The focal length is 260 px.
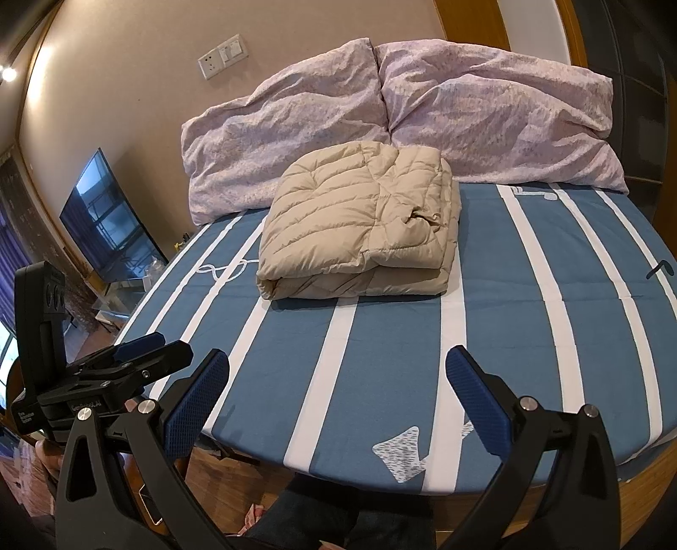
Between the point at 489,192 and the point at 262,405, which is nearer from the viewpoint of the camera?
the point at 262,405

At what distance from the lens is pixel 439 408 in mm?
202

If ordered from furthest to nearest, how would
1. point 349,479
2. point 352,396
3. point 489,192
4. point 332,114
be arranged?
point 332,114 → point 489,192 → point 352,396 → point 349,479

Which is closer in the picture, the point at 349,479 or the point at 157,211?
the point at 349,479

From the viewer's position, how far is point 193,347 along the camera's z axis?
353 millimetres

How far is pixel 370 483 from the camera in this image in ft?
0.556

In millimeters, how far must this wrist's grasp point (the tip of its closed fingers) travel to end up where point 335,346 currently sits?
165

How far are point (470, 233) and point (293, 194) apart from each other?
0.939 ft

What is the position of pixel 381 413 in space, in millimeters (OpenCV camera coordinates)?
(40, 128, 216)

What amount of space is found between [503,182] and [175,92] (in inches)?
39.77

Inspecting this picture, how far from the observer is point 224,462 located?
0.872 m

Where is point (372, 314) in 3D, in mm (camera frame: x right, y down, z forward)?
(41, 47, 306)

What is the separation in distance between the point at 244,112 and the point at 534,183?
27.87 inches

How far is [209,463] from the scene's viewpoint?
869 millimetres

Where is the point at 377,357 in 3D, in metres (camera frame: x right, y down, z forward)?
(0.041, 0.086, 0.262)

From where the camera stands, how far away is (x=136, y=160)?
827mm

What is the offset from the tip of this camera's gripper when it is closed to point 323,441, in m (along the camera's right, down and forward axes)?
(-0.014, 0.120, 0.080)

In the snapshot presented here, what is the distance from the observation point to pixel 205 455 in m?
0.907

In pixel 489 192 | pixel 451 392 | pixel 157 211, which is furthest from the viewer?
pixel 157 211

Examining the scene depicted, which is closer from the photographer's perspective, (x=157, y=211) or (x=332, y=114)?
(x=332, y=114)

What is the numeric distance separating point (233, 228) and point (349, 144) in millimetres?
374

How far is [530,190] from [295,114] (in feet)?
1.750

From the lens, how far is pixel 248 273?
0.455 meters

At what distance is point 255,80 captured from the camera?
56.1 cm

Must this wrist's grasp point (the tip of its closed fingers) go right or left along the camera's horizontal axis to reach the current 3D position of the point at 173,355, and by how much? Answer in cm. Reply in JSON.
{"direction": "left", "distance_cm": 10.7}

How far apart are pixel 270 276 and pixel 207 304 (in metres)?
0.185

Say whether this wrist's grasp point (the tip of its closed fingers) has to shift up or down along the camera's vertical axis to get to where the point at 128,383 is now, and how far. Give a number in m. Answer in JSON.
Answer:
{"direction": "down", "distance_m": 0.022}
